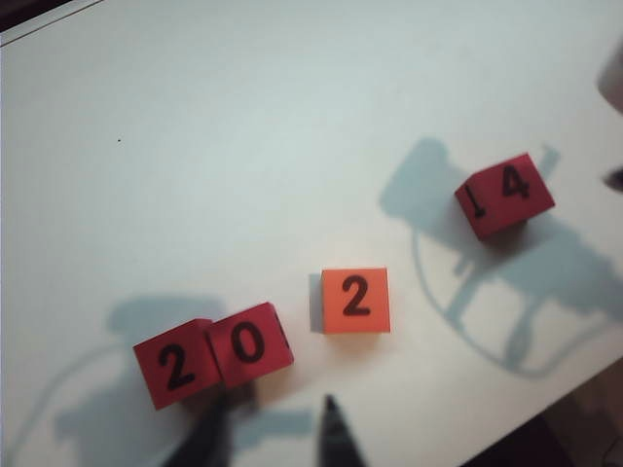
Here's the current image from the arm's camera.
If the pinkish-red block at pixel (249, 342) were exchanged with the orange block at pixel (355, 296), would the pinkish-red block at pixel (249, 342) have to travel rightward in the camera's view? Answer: yes
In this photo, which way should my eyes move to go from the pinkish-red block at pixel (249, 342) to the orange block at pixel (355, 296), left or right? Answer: right
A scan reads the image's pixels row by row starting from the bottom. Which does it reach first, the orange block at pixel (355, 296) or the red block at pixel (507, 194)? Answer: the orange block
